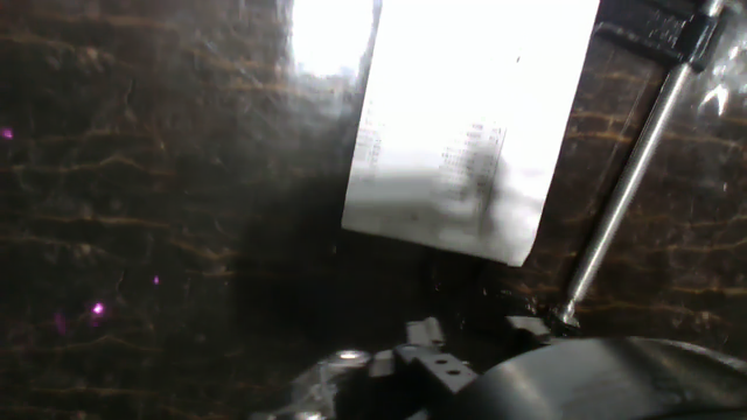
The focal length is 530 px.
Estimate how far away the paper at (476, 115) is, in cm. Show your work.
Physical size ≈ 15.0 cm
Edge pixels: (366, 91), (562, 134)
Size in pixels = √((562 − 366)² + (134 − 91)²) = 201 px
Depth = focal length × physical size / size in pixels = 530 × 15.0 / 201 = 39.6 cm
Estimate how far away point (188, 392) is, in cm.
43.8
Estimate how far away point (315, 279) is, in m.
0.424
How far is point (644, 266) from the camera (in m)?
0.445
